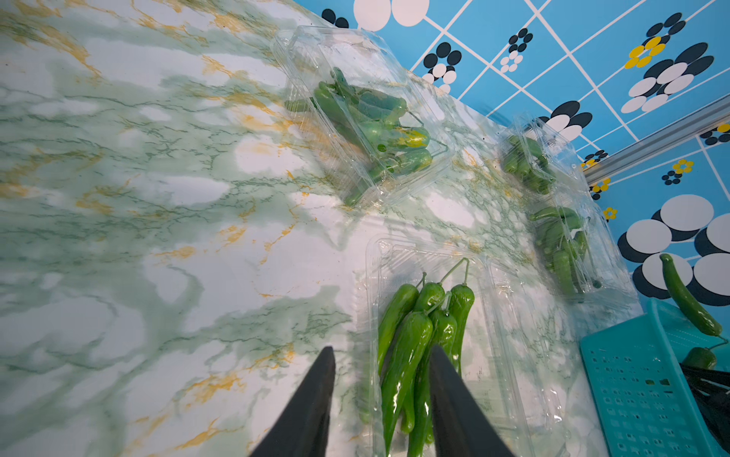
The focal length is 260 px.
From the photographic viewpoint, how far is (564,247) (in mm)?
393

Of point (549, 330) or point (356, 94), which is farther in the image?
point (549, 330)

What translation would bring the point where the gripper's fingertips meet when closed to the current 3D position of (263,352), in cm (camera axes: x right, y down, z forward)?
(-8.0, 4.0, 8.3)

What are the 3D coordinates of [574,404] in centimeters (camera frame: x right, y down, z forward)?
(24.6, 22.3, 32.0)

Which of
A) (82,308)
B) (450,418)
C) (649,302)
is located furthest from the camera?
(649,302)

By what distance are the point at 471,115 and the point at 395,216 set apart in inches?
12.80

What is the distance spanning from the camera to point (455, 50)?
1.471ft

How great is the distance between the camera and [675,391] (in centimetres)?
27.0

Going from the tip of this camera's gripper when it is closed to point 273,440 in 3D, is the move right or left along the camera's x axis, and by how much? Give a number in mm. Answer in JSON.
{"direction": "left", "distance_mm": 24}

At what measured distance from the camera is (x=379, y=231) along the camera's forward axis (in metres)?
0.273

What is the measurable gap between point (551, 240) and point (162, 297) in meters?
0.482

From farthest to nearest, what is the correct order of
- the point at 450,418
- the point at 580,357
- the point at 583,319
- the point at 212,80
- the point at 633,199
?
the point at 633,199 > the point at 583,319 > the point at 580,357 > the point at 212,80 > the point at 450,418

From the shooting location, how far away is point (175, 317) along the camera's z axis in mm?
162

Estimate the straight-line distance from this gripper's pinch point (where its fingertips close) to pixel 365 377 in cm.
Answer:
13.5

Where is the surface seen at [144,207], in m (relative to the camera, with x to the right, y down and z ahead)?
(-0.160, -0.004, 0.176)

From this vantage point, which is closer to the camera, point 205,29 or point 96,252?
point 96,252

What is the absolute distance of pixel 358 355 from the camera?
0.212 meters

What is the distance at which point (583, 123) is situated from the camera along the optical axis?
2.002 feet

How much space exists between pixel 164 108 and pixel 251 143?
0.068m

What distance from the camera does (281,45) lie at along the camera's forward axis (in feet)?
0.976

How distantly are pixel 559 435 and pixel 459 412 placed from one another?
34.3 cm

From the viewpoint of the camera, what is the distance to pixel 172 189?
7.44 inches

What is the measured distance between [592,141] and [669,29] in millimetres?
259

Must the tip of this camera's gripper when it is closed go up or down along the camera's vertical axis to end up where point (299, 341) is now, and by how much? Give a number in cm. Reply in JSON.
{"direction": "down", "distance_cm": 3.9}

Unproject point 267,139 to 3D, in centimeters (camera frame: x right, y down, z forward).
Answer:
(-10.6, -6.8, 24.7)

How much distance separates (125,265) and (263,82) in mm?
200

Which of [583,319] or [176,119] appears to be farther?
[583,319]
